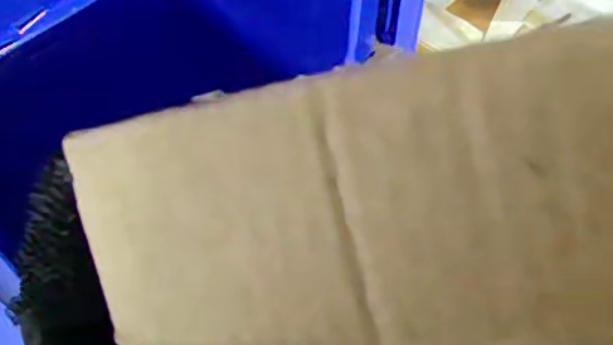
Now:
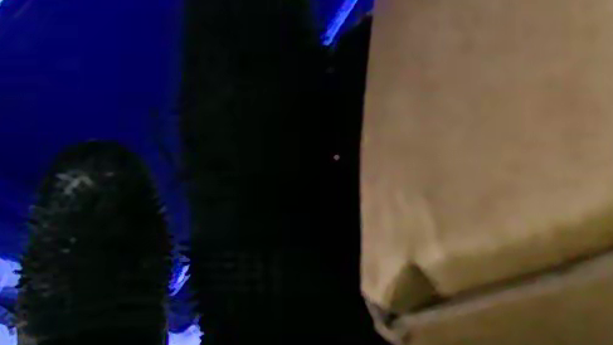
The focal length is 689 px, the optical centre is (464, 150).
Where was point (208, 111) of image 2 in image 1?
moved
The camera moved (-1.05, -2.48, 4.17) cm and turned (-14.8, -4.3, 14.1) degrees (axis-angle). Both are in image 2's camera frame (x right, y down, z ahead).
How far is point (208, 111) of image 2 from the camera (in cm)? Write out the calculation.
Same point in image 1: it moved, so can't triangulate
Depth by eye ≈ 9.2 cm
